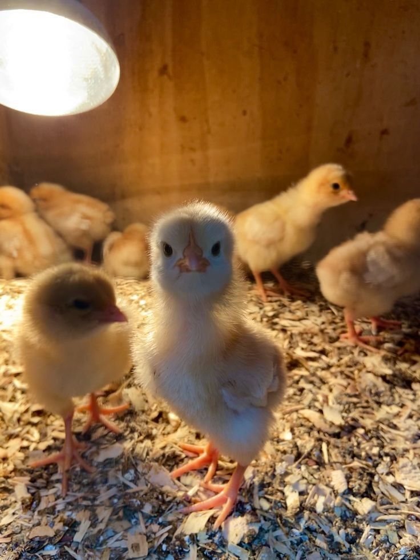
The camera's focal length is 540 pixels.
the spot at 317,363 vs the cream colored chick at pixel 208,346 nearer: the cream colored chick at pixel 208,346
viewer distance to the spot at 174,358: 18.7 cm
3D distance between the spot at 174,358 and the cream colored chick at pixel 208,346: 1.3 cm
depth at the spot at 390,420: 23.7 cm
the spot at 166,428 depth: 23.2 cm
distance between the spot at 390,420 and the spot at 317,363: 4.6 cm
